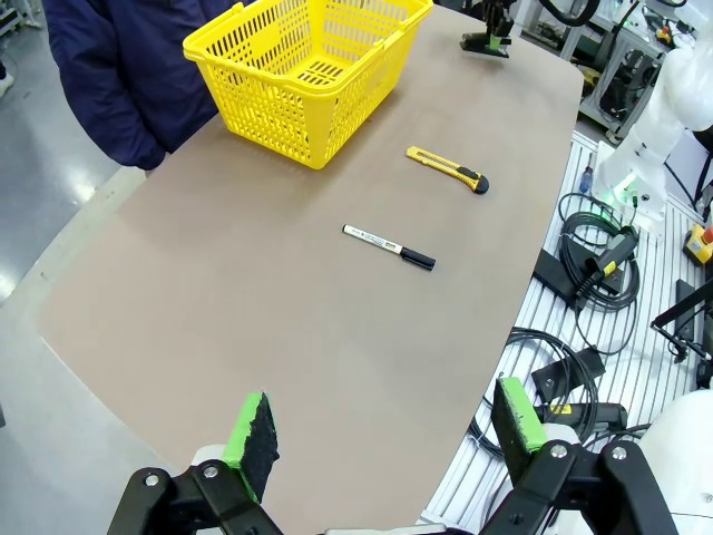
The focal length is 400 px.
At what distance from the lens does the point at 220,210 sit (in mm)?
569

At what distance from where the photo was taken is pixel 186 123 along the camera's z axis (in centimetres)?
74.4

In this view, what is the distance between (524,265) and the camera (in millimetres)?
564

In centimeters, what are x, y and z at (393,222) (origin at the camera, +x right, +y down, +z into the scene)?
(5.7, -7.1, 58.0)

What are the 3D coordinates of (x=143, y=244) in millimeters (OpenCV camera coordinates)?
(-309, -40, 535)

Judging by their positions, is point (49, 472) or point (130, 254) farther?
point (49, 472)

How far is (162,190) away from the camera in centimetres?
58.0

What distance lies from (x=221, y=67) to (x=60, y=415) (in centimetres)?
141.7

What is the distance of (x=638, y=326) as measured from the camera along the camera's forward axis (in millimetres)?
691

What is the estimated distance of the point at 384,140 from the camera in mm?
655

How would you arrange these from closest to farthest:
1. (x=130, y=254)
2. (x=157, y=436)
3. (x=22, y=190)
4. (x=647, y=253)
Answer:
(x=157, y=436), (x=130, y=254), (x=647, y=253), (x=22, y=190)

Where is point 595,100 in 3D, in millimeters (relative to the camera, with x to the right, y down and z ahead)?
(1471, -1042, 2002)

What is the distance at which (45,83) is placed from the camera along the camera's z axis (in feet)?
6.850

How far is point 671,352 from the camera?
666 millimetres

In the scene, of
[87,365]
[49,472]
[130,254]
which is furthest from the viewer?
[49,472]

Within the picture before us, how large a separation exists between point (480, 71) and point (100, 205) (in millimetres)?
1691

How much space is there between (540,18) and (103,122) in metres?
3.128

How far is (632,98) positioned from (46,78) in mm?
4067

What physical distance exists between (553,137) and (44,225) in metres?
2.091

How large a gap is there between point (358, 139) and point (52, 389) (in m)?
1.464

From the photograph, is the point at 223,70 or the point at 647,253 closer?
the point at 223,70

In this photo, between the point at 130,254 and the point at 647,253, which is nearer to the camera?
the point at 130,254

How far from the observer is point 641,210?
2.618 ft
